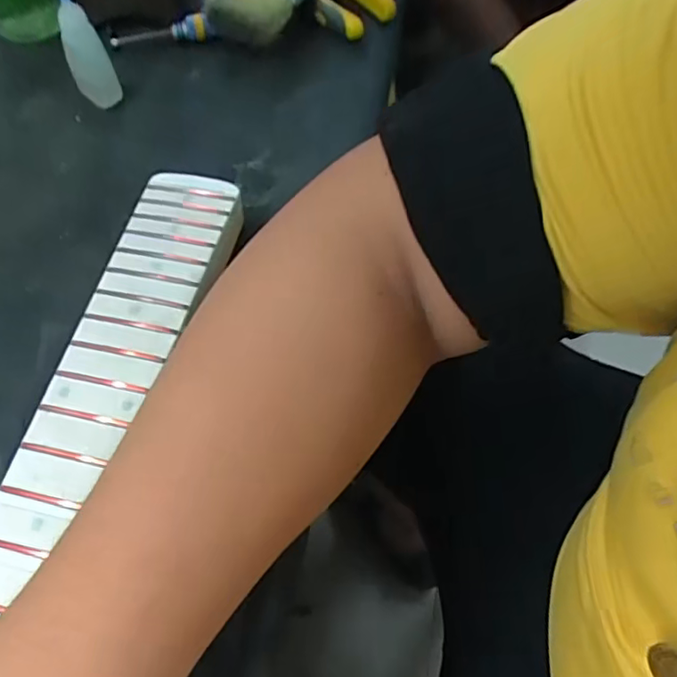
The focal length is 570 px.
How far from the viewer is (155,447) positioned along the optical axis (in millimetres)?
212

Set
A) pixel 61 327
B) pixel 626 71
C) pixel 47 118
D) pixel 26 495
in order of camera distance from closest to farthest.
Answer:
pixel 626 71
pixel 26 495
pixel 61 327
pixel 47 118

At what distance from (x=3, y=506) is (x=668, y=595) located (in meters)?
0.301

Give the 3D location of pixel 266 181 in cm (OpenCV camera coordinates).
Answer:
(-5.0, -10.6, 39.5)

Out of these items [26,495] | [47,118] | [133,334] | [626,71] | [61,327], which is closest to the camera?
[626,71]

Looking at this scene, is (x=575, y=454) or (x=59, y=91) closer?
(x=59, y=91)

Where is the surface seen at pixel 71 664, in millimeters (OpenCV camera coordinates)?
(-83, 102, 167)

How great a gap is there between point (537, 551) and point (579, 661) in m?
0.161

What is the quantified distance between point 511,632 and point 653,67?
1.492 ft

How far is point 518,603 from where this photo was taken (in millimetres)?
492

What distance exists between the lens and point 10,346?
1.046ft

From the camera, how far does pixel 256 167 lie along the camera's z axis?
0.395 meters

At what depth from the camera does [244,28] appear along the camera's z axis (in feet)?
1.432

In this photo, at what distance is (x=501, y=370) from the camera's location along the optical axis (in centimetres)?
42.7

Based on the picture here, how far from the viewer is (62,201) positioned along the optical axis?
377mm

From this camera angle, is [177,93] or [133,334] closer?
[133,334]

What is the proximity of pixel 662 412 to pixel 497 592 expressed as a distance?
0.313 meters

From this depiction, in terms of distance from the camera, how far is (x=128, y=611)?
0.586 ft

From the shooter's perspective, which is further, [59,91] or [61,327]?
[59,91]

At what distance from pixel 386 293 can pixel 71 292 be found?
205mm

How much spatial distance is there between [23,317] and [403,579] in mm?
818

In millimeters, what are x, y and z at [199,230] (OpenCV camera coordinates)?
(-81, -62, 330)

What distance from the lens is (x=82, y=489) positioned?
0.249 m
